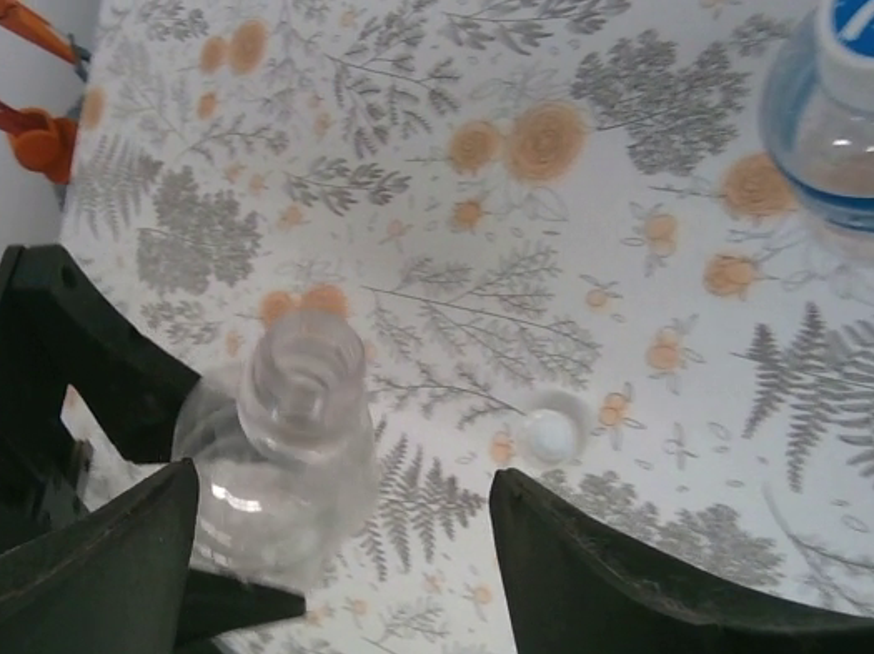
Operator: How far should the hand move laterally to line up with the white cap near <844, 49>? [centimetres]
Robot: right by 10.5 cm
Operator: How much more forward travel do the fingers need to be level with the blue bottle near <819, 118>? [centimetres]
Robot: 7.9 cm
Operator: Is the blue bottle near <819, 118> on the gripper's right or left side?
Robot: right
